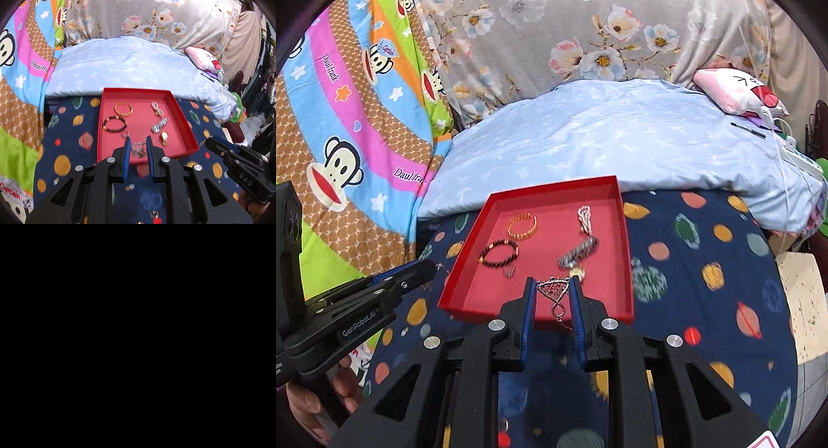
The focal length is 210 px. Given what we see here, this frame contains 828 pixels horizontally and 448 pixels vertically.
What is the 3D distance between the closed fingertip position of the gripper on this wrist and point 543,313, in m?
0.127

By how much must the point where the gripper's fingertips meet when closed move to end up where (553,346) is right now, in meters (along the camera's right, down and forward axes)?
(-0.001, 0.095, 0.094)

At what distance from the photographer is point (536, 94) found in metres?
0.946

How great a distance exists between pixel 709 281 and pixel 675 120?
51.8 centimetres

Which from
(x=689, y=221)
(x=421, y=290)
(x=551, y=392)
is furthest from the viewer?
(x=421, y=290)

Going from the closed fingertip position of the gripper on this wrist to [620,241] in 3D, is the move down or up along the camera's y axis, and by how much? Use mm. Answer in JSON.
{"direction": "up", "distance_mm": 24}

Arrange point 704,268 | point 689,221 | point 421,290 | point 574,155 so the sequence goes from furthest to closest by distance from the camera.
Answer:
point 574,155 → point 421,290 → point 689,221 → point 704,268

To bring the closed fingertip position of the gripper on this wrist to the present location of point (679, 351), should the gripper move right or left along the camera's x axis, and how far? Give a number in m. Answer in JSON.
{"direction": "right", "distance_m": 0.044}

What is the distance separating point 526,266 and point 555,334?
0.116m

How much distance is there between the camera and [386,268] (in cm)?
39.0

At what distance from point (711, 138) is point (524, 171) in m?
0.485

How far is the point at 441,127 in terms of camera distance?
808 mm

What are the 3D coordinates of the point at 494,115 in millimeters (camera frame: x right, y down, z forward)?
(-285, -574, 907)

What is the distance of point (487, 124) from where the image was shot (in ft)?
2.795

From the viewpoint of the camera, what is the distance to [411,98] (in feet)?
1.899

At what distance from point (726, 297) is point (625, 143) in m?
0.386

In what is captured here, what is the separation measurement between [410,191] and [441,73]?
2.302ft

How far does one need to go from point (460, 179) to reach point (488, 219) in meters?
0.219

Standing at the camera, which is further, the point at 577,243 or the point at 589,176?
the point at 589,176

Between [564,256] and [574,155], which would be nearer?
[564,256]

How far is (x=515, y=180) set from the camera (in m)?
0.439

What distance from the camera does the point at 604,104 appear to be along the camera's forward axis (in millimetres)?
700

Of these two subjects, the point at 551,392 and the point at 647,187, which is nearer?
the point at 551,392

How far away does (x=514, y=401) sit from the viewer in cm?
18.3

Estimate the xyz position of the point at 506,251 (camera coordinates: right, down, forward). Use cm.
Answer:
(-7.8, 3.1, 34.9)

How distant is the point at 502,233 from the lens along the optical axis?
384 millimetres

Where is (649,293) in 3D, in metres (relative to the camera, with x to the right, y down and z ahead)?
(0.116, 0.074, 0.235)
